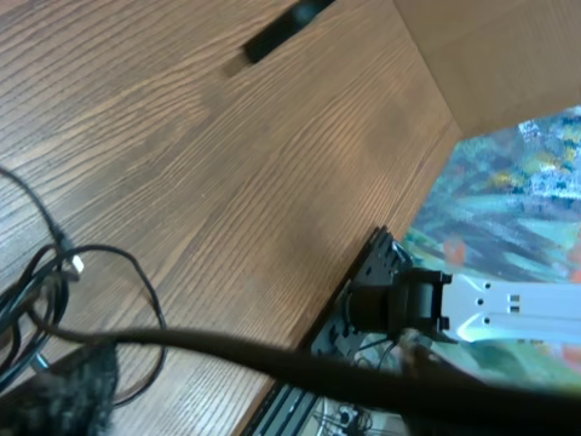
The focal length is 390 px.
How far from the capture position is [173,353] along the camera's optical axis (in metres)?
0.40

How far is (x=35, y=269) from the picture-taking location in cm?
33.1

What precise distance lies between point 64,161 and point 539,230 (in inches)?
39.96

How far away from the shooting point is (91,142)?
379mm

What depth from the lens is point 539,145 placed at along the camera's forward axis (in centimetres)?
85.2

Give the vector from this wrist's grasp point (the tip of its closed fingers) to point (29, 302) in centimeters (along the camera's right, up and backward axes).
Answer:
(-21.6, -3.8, -22.6)

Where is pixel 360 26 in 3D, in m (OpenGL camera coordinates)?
(0.123, 0.345, -0.713)

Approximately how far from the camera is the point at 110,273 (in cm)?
37.2

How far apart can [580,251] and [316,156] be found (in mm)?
742

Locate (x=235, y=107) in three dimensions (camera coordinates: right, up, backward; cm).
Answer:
(-7.2, 14.3, -50.3)

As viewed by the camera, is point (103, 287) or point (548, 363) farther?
point (548, 363)

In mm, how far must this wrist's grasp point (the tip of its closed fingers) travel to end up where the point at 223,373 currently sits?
371

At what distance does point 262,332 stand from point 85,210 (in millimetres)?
245

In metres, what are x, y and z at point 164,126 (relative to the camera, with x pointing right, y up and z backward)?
(-0.143, 0.103, -0.433)

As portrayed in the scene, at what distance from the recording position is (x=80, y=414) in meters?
0.08

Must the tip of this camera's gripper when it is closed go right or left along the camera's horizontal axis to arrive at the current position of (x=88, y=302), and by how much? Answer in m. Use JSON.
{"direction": "left", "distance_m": 0.182}

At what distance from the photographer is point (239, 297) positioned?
0.46 meters

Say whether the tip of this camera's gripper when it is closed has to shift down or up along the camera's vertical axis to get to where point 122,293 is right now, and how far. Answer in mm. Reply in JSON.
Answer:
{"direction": "down", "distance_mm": 41}

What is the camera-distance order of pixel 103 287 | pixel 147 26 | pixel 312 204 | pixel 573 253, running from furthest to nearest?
pixel 573 253, pixel 312 204, pixel 147 26, pixel 103 287

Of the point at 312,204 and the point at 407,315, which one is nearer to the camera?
the point at 407,315

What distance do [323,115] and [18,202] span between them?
0.43 m

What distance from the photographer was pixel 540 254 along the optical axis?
1.01m

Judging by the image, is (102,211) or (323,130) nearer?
(102,211)

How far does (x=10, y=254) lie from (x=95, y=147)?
0.13m

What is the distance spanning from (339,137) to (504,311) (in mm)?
351

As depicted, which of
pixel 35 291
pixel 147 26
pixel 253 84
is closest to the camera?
pixel 35 291

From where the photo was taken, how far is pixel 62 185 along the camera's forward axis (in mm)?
355
